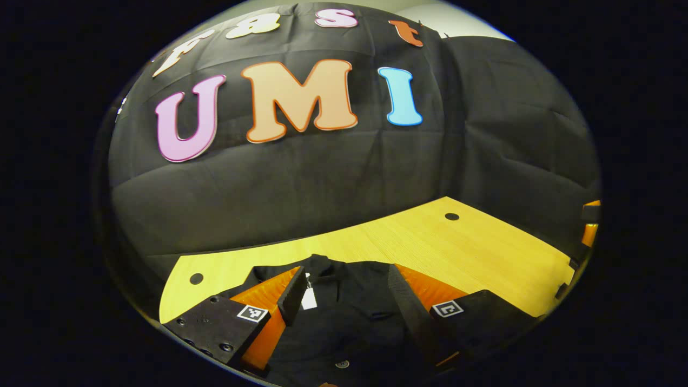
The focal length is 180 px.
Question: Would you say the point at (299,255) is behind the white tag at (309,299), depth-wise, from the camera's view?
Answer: Yep

